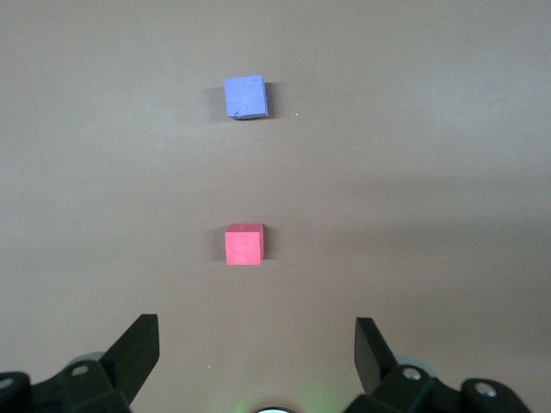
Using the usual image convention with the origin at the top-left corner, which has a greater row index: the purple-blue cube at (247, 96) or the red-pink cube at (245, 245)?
The red-pink cube
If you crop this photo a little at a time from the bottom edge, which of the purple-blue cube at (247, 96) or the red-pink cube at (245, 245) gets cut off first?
The red-pink cube
